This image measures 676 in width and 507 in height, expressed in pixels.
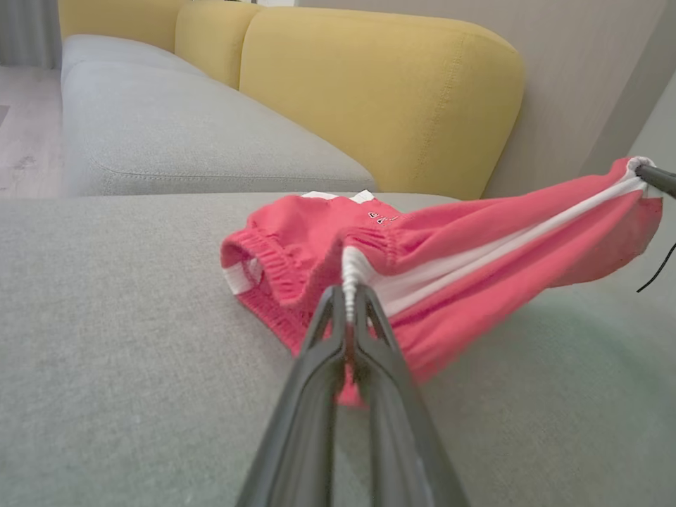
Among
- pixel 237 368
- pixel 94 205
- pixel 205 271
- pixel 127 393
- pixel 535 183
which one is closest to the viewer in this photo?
pixel 127 393

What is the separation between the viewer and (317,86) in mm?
1030

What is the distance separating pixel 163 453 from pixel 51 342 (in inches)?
3.39

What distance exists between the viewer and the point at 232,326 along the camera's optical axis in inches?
8.11

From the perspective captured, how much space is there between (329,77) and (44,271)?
0.932 meters

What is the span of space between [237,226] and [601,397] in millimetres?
329

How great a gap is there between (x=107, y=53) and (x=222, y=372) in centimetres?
170.9

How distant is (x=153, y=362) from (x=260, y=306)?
66mm

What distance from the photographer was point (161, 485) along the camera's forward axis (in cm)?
12.9

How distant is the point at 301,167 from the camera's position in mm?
674

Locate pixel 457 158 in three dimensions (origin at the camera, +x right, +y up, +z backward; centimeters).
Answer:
(27.6, 21.9, -79.6)

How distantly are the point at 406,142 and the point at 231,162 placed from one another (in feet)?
1.276

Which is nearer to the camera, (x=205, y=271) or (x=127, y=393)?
(x=127, y=393)

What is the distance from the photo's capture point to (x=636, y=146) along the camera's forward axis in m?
0.880

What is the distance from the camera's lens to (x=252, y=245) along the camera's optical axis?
19.6 cm

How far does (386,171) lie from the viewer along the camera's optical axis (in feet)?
2.696

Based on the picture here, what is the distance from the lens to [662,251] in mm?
842

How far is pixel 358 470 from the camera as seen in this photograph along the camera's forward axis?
15.3 cm

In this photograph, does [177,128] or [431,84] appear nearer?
[177,128]

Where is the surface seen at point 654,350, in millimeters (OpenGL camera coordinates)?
(327, -100, -332)

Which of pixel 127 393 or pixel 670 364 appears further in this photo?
pixel 670 364

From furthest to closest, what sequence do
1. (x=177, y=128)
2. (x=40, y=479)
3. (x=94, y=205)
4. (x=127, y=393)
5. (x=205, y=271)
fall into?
(x=177, y=128)
(x=94, y=205)
(x=205, y=271)
(x=127, y=393)
(x=40, y=479)

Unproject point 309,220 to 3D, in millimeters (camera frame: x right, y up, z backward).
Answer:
(-18, 21, -227)
